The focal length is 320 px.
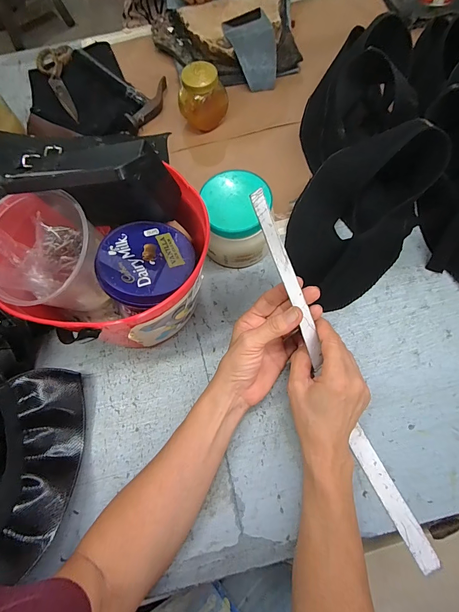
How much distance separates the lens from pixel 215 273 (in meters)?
0.46

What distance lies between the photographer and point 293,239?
46.7 cm

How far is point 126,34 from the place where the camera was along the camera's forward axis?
2.129ft

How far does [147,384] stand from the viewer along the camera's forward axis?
1.352 ft

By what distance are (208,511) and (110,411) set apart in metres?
0.17

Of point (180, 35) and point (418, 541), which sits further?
point (180, 35)

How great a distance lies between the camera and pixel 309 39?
0.61m

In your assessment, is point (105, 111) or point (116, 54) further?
point (116, 54)

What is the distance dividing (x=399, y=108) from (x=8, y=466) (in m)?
0.65

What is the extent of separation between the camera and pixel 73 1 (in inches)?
73.68

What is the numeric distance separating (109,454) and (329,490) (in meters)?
0.25

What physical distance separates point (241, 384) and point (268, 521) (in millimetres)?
157

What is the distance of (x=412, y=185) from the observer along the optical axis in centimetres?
41.0

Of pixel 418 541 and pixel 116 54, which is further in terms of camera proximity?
pixel 116 54

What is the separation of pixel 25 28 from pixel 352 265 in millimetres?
2322

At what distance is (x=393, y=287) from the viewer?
44.1 cm

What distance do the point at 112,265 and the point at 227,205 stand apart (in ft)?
0.54

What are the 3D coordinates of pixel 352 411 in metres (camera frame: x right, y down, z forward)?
(0.129, 0.110, 0.335)

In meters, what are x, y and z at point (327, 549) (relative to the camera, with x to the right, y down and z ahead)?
(0.093, 0.231, 0.305)

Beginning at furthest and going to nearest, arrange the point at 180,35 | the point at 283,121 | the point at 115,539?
the point at 180,35
the point at 283,121
the point at 115,539

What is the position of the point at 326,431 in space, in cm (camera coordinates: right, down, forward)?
(9.9, 12.9, 32.9)

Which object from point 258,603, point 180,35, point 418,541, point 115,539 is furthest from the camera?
point 180,35

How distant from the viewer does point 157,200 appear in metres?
0.32
